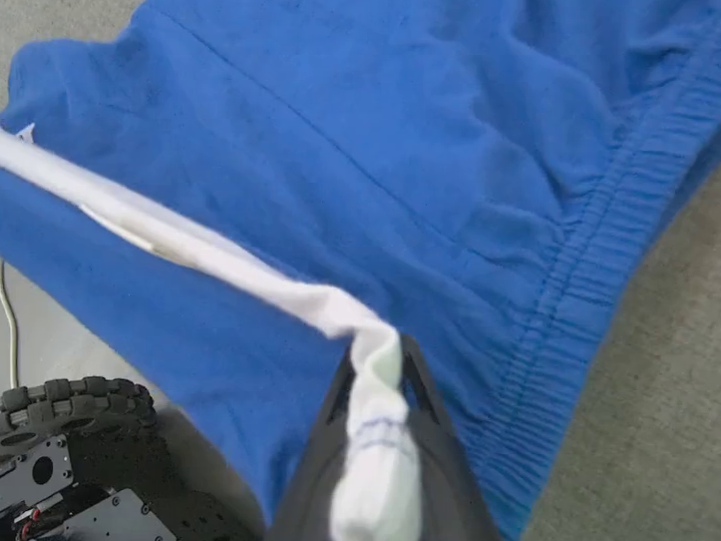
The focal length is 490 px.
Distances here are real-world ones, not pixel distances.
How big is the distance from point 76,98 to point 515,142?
0.572 feet

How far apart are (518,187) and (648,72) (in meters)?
0.044

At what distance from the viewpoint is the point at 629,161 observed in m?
0.116

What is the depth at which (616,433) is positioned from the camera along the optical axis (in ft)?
0.418

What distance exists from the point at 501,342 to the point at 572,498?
0.164 feet

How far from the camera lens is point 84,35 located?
23.0 cm

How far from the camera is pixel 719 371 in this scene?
12.0 cm

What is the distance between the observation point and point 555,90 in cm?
12.8

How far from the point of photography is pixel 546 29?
0.446 feet

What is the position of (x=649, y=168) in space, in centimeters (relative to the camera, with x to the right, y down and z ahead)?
(6.9, -2.4, 11.4)

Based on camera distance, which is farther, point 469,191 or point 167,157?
point 167,157

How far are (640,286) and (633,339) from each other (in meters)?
0.014

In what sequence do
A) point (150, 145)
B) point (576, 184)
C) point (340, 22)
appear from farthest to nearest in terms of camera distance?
point (150, 145)
point (340, 22)
point (576, 184)

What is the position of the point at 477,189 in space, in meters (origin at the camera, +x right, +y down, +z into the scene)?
(0.030, -0.021, 0.127)

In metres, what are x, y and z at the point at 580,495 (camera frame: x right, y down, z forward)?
(0.060, 0.061, 0.129)

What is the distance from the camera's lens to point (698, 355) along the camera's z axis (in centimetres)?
12.2

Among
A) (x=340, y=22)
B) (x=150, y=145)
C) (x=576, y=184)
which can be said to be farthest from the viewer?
(x=150, y=145)

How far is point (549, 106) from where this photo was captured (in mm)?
128

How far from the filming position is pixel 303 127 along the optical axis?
15.8 centimetres

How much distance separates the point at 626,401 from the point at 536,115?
80mm

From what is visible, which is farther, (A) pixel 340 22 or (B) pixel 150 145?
(B) pixel 150 145
